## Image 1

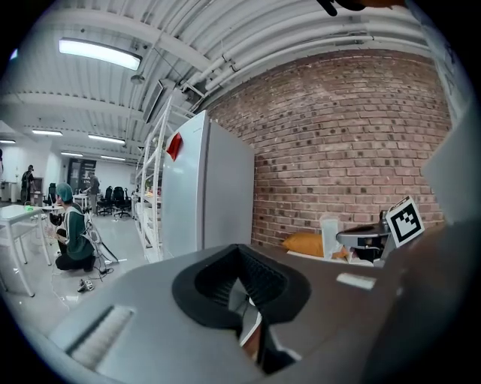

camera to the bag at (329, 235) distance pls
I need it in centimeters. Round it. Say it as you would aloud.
twenty-two centimetres
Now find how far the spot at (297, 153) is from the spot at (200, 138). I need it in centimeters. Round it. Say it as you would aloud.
sixty-eight centimetres
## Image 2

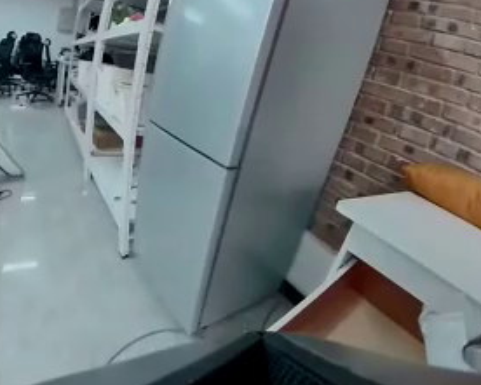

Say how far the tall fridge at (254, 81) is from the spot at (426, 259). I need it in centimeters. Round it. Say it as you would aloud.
forty-seven centimetres
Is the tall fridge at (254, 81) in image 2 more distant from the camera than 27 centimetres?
yes
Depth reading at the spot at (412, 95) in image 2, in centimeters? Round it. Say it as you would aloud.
seventy-nine centimetres
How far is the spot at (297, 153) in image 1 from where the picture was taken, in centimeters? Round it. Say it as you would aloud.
seventy-seven centimetres
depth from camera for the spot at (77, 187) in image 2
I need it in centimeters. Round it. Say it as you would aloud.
one hundred sixty-nine centimetres
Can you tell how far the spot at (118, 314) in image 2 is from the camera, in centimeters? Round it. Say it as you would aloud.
ninety-two centimetres
